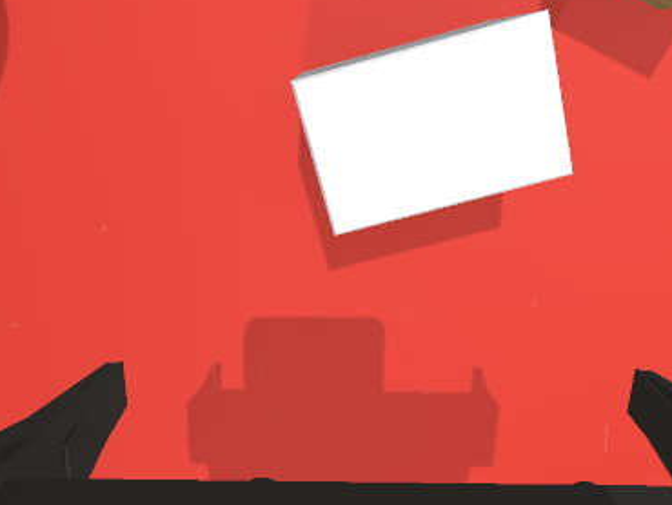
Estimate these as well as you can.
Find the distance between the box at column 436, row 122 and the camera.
Roughly 0.158m.
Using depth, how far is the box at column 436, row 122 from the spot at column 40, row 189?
Close to 0.161m.
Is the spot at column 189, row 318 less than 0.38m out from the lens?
Yes
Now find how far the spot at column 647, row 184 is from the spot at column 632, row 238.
0.023m
